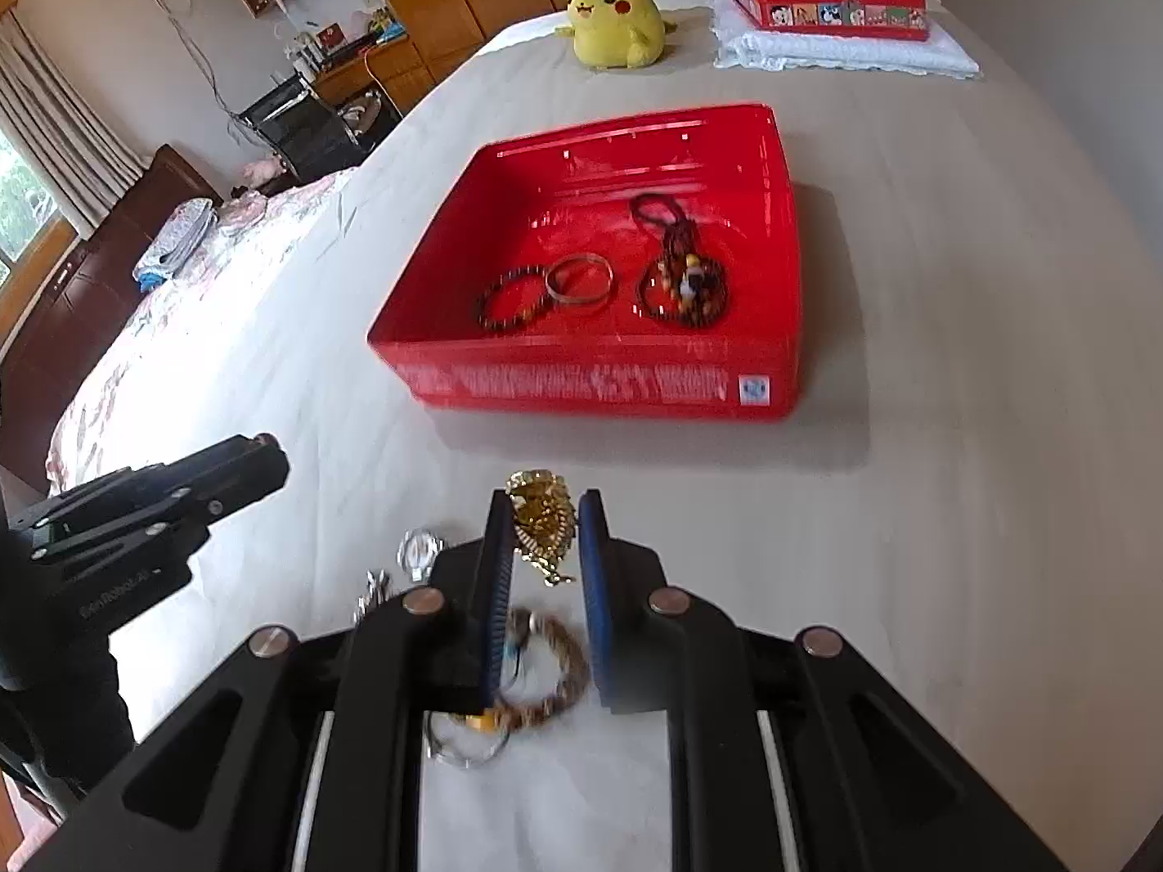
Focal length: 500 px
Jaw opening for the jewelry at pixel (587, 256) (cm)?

5.3 cm.

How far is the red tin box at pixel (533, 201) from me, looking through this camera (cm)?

44.1 cm.

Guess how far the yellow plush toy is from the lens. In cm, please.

50.8 cm.

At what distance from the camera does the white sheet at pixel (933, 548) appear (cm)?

17.4 cm.

